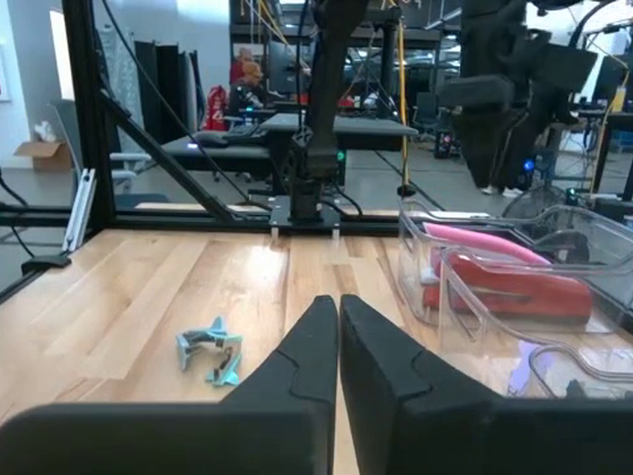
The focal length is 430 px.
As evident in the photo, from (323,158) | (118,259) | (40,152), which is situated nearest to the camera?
(118,259)

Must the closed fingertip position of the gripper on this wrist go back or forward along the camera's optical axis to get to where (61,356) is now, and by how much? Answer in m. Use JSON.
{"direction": "forward", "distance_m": 0.287}

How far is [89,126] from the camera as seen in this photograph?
69.5 centimetres

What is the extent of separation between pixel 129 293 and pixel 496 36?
488 mm

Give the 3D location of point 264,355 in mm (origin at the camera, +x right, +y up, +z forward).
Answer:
(-51, -115, 415)

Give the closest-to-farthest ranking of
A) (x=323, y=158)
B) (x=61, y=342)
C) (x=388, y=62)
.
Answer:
1. (x=61, y=342)
2. (x=323, y=158)
3. (x=388, y=62)

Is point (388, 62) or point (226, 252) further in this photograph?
point (388, 62)

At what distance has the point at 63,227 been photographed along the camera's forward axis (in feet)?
2.461

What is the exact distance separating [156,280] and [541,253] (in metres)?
0.581

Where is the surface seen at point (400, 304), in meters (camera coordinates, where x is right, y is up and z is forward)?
(0.102, -0.082, 0.532)

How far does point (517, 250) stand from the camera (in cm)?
56.2

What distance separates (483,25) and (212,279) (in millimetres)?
423

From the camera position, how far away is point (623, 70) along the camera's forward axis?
356.8cm

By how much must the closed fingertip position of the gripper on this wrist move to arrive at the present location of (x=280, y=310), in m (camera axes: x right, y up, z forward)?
(-0.049, -0.067, 0.394)

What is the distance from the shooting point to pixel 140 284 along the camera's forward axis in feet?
1.809

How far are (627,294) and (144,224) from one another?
0.720 m

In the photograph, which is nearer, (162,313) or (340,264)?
(162,313)

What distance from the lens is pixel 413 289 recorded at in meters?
0.520

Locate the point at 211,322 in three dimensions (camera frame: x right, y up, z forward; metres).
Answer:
(-0.117, -0.094, 0.471)

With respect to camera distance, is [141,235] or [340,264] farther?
[141,235]

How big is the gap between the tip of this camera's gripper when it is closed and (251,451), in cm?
7.5

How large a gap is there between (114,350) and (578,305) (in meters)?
0.502

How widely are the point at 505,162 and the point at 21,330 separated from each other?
51.8 cm

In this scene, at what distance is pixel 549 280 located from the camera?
0.480m

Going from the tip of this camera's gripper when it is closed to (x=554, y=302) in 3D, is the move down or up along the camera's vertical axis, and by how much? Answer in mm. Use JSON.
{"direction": "down", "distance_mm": 54}

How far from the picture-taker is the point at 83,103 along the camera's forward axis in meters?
0.682

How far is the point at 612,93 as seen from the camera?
11.877 feet
